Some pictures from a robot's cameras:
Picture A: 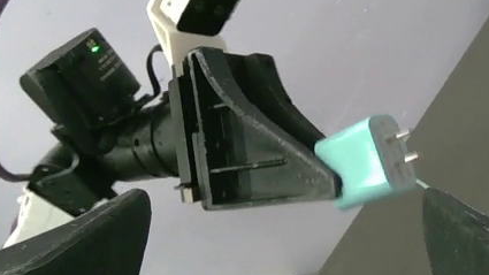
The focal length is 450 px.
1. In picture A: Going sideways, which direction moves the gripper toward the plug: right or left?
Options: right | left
right
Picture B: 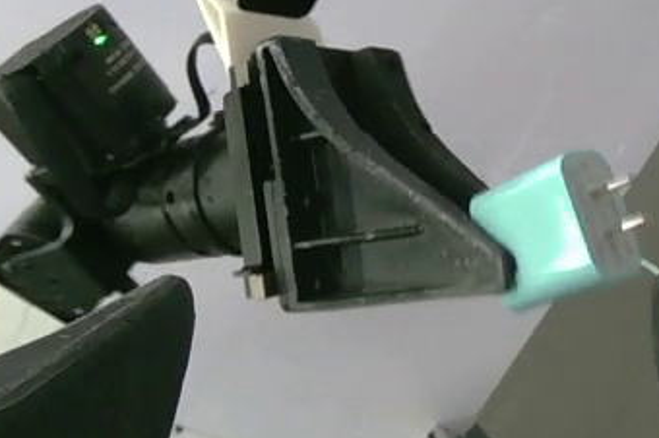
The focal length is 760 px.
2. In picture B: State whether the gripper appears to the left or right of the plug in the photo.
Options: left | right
left
